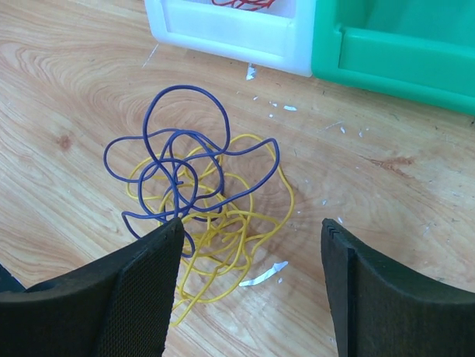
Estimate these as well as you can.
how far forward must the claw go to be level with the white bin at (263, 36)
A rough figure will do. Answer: around 105 millimeters
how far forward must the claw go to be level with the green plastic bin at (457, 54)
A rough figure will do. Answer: around 57 millimeters
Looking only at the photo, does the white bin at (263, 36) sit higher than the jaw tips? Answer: yes
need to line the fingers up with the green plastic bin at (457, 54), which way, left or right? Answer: right
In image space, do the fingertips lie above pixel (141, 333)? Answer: yes
